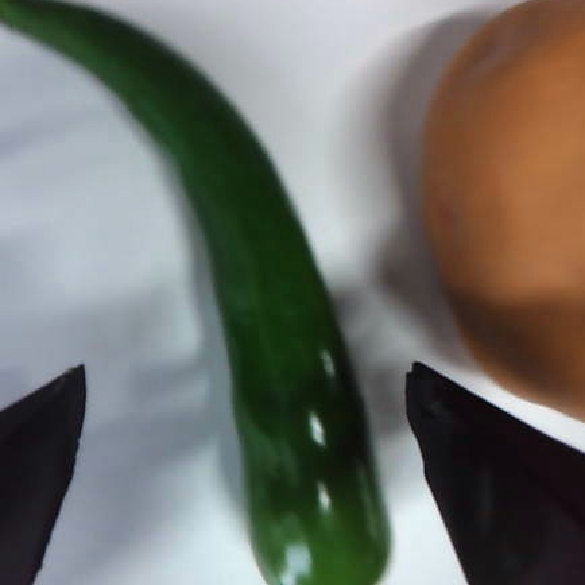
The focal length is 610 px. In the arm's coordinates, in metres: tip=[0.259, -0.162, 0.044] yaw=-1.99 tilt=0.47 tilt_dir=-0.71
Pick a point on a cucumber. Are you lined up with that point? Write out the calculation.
Cucumber: pixel (264, 329)
Going straight down, the gripper lands at: (247, 385)
Error right in the image ≈ 0.003 m
Error up in the image ≈ 0.012 m
Image right, in the arm's axes = (cos(yaw), sin(yaw)) = (cos(-1.99), sin(-1.99)) = (-0.407, -0.913)
Image up, in the arm's axes = (-sin(yaw), cos(yaw)) = (0.913, -0.407)
Move = error right × image right + error up × image up = 0.003 × (-0.407, -0.913) + 0.012 × (0.913, -0.407) = (0.010, -0.008) m
Target = tip + move = (0.259, -0.162) + (0.010, -0.008) = (0.269, -0.170) m
Distance to move = √(0.010² + (-0.008)²) = 0.013 m
Lined up (within 0.02 m)? 0.013 < 0.02, so yes
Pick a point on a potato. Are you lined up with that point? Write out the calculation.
Potato: pixel (554, 201)
Going straight down, the gripper lands at: (247, 385)
Error right in the image ≈ 0.052 m
Error up in the image ≈ 0.035 m
Image right, in the arm's axes = (cos(yaw), sin(yaw)) = (cos(-1.99), sin(-1.99)) = (-0.407, -0.913)
Image up, in the arm's axes = (-sin(yaw), cos(yaw)) = (0.913, -0.407)
Move = error right × image right + error up × image up = 0.052 × (-0.407, -0.913) + 0.035 × (0.913, -0.407) = (0.011, -0.062) m
Target = tip + move = (0.259, -0.162) + (0.011, -0.062) = (0.270, -0.224) m
Distance to move = √(0.011² + (-0.062)²) = 0.063 m
Lined up (within 0.02 m)? 0.063 ≥ 0.02, so no
